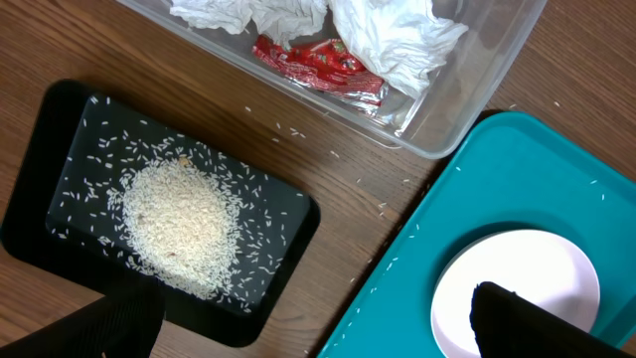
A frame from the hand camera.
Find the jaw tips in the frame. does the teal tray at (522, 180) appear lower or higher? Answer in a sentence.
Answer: The teal tray at (522, 180) is higher in the frame.
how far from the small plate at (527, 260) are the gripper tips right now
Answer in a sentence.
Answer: The separation between the fingertips and the small plate at (527, 260) measures 36.1 cm.
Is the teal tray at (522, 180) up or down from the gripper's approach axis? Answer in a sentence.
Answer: In the end effector's frame, pointing straight at the teal tray at (522, 180) requires the gripper to move down.
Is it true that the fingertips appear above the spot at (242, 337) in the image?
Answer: Yes.
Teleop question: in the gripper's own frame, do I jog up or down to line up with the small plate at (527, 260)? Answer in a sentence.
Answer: To aim directly at the small plate at (527, 260), the end effector must shift, in its own frame, down.
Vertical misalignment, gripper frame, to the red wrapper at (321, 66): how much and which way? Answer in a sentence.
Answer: In the end effector frame, the vertical misalignment between the approach axis and the red wrapper at (321, 66) is 3.6 cm up.
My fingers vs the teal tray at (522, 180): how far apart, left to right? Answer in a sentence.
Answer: Measured sideways from the fingers, the position of the teal tray at (522, 180) is 21.9 cm to the right.
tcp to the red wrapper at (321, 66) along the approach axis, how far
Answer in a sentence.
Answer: The remaining forward travel before the fingers are even with the red wrapper at (321, 66) is 23.6 cm.
